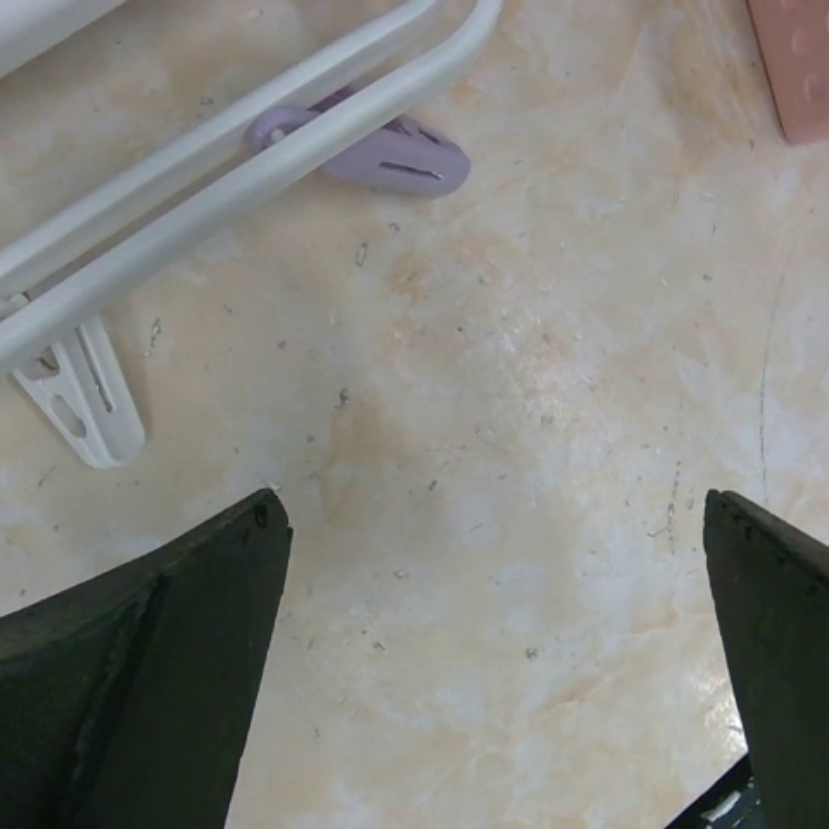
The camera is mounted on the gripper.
To correct an aim that landed on the white clip @ (71,379) when the purple clip @ (408,159) was the target, which way in the image should it move, right or left?
Right
If I tell someone standing where the camera is to look right of the white clip @ (71,379) to find the purple clip @ (408,159), is that correct advice?
Yes
